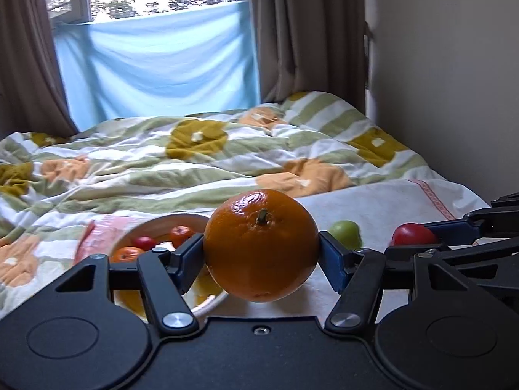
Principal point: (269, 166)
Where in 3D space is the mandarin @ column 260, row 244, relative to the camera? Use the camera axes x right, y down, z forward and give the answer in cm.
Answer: [0.0, 3.0, 12.0]
